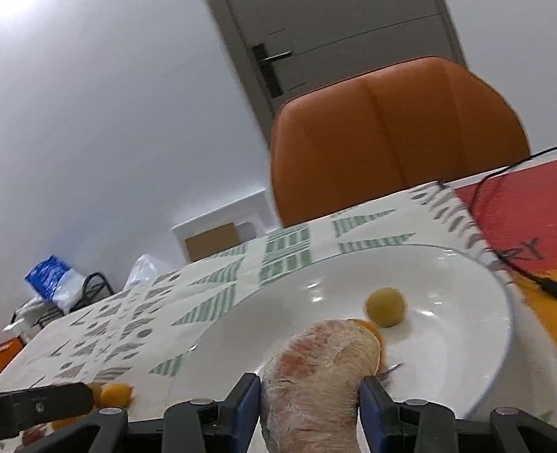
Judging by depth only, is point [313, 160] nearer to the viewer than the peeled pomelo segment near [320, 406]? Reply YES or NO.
NO.
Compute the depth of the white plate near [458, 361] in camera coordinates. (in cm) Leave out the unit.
20.2
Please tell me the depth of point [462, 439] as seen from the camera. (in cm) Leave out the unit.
7.8
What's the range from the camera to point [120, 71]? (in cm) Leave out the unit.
169.1
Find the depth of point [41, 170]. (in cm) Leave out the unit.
187.2
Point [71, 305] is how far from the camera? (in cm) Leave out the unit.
184.5
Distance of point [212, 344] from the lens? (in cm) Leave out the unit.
28.9
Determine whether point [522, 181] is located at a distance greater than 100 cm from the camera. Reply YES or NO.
NO.
